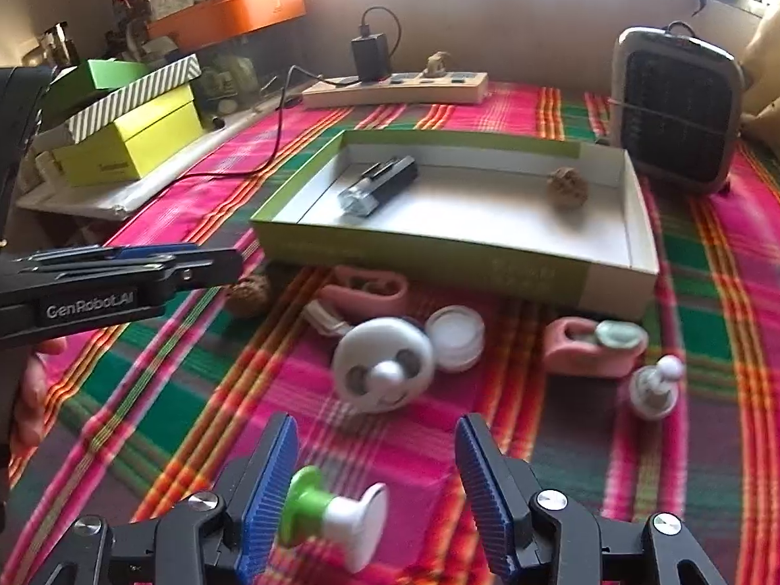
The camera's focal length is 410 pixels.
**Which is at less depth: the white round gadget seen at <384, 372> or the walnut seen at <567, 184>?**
the white round gadget

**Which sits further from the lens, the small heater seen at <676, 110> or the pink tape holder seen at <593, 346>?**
the small heater

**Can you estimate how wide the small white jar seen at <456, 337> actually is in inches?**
1.0 inches

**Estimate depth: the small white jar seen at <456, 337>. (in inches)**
7.2 inches

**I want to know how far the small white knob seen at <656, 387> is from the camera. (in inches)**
5.5 inches

